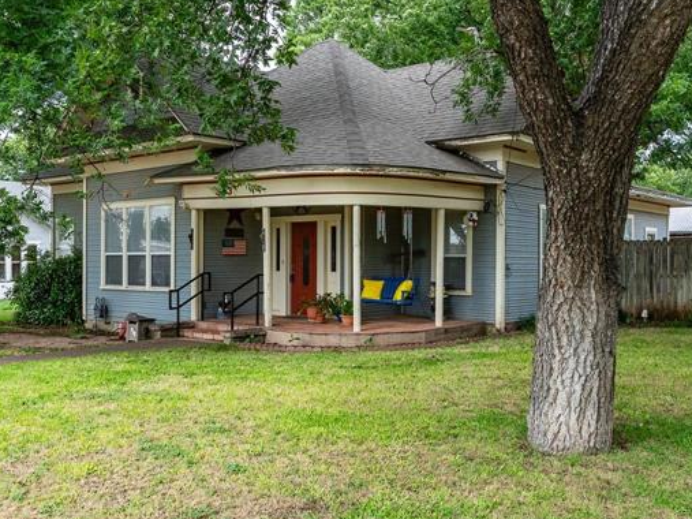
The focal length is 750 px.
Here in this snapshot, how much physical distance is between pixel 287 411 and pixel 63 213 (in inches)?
484

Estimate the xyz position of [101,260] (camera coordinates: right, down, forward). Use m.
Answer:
(-5.03, 0.02, 15.40)

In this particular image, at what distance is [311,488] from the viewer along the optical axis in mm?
4597

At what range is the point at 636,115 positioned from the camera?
4.95 meters

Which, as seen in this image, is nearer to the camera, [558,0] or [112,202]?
[558,0]

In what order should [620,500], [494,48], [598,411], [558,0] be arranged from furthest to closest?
[558,0] > [494,48] > [598,411] > [620,500]

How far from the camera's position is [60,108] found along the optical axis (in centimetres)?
960

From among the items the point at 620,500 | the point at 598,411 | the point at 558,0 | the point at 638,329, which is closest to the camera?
the point at 620,500

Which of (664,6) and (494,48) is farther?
(494,48)

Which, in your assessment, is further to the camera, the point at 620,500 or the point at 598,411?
the point at 598,411

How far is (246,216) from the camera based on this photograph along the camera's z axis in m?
14.2

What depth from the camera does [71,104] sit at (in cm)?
944

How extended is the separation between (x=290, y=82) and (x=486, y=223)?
4.96 m

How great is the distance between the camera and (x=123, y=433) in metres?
6.06

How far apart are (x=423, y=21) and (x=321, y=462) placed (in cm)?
1590

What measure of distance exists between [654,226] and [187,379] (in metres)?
15.8

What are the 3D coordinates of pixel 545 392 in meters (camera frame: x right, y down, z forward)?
(1.44, 0.96, 5.38)

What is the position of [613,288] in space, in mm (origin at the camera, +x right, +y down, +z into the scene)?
(1886, 207, 5259)

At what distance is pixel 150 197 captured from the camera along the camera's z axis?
14.3 meters

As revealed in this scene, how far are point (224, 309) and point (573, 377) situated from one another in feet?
28.8

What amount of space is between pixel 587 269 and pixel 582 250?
0.14 metres

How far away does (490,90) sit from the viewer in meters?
10.4

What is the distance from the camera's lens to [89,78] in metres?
7.24
